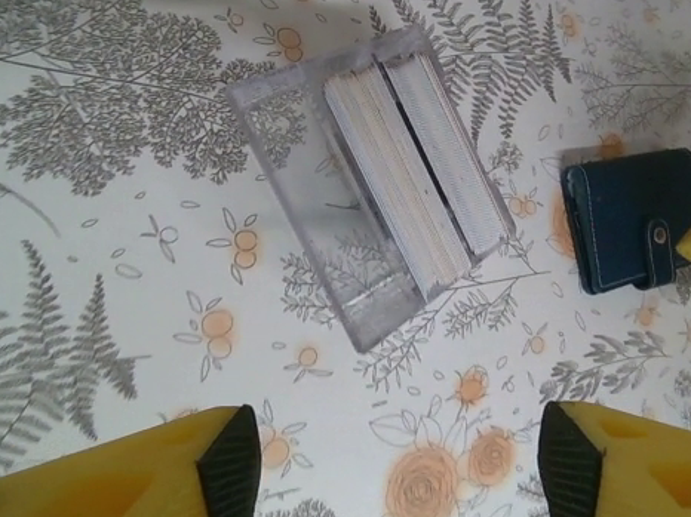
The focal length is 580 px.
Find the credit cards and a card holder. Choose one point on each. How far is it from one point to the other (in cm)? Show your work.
Credit cards: at (408, 165), depth ≈ 21.3 cm
Card holder: at (630, 218), depth ≈ 34.1 cm
Offset across the image ≈ 13.7 cm
Depth offset = 34.1 - 21.3 = 12.8 cm
Straight-line distance = √(offset across the image² + depth offset²) = √(13.7² + 12.8²) = 18.7 cm
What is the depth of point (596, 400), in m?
0.334
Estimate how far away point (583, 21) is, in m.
0.362
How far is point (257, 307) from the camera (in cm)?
24.9
